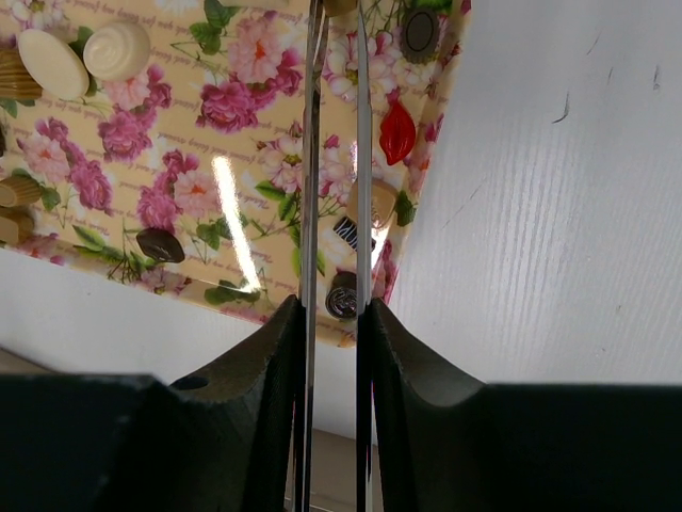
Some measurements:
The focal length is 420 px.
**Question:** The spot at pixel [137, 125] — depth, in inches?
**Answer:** Maybe 9.7 inches.

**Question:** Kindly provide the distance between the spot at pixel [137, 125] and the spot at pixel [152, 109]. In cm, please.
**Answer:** Straight line: 1.5 centimetres.

